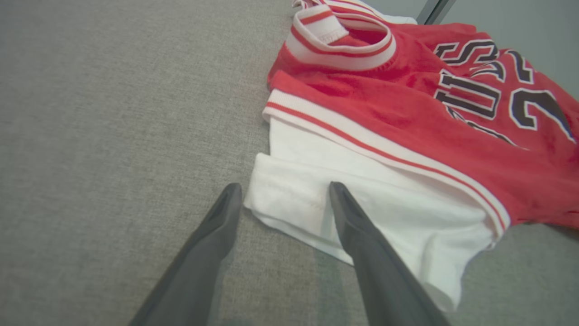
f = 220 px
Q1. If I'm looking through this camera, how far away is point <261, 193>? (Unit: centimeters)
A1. The camera is 10.6 cm from point <261, 193>.

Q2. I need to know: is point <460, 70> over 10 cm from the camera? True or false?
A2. true

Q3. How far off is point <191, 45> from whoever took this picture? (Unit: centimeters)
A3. I'd estimate 16.1 cm.

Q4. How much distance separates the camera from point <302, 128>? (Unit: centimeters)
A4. Roughly 12.7 cm.

